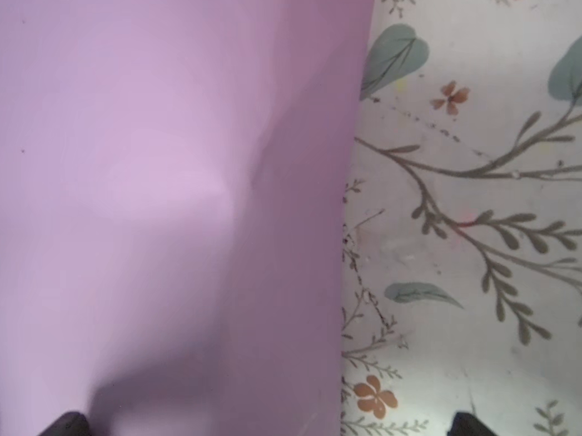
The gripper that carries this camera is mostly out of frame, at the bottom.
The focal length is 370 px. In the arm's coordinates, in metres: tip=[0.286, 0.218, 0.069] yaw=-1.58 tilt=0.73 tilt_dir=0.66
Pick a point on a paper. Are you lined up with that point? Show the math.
Paper: pixel (138, 71)
Where the gripper would land, going straight down: (332, 376)
Gap right in the image: about -0.018 m
Gap up in the image: about 0.081 m
Image right, in the arm's axes = (cos(yaw), sin(yaw)) = (cos(-1.58), sin(-1.58)) = (-0.009, -1.000)
Image up, in the arm's axes = (-sin(yaw), cos(yaw)) = (1.000, -0.009)
Move = gap right * image right + gap up * image up = -0.018 * (-0.009, -1.000) + 0.081 * (1.000, -0.009) = (0.081, 0.017) m
Target = tip + move = (0.286, 0.218) + (0.081, 0.017) = (0.367, 0.235) m
Distance to move = sqrt(0.081^2 + 0.017^2) = 0.083 m
Lined up (within 0.02 m)? 0.083 >= 0.02, so no
